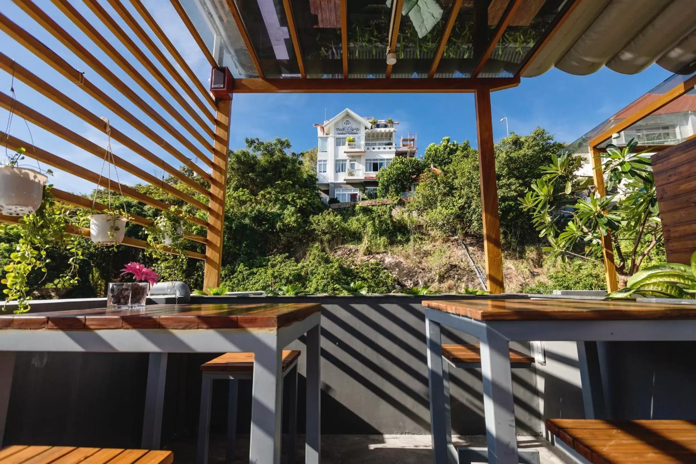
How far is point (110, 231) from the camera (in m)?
1.435
